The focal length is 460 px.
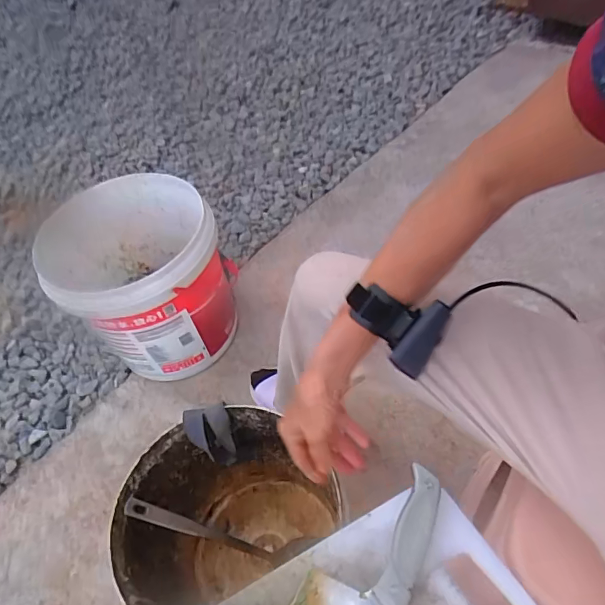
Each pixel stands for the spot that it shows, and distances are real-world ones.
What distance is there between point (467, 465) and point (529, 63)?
1440 millimetres

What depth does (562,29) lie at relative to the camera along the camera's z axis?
5.510 feet

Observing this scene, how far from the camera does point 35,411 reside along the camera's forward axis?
0.969 meters

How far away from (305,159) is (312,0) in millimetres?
1207

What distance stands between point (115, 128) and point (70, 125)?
184 mm

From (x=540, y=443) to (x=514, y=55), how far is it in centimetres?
172.8

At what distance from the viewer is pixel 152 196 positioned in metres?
0.943

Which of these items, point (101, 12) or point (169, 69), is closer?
point (169, 69)

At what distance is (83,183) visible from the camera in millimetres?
1509

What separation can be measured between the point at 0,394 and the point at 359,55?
5.546 ft

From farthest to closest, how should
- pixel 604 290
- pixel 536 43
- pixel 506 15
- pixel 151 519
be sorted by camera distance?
pixel 506 15 > pixel 536 43 > pixel 604 290 > pixel 151 519

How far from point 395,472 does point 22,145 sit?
1.650 metres

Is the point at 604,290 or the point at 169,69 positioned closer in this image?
the point at 604,290

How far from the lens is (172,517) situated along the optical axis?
22.75 inches

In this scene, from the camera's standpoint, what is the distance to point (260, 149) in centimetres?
151.5

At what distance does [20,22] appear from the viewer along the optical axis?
2.238 meters

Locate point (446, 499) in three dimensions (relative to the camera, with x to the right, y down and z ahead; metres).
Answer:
(0.130, 0.179, 0.401)

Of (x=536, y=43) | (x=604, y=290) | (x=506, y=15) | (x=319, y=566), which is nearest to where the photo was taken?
(x=319, y=566)

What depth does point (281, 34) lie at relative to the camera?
6.634 ft

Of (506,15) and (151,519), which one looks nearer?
(151,519)

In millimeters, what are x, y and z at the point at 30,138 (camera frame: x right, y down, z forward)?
(-964, -575, 1663)

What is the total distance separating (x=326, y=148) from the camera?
1.492 meters

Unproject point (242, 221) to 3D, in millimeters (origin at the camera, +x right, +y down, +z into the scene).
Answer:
(-170, -225, 1318)
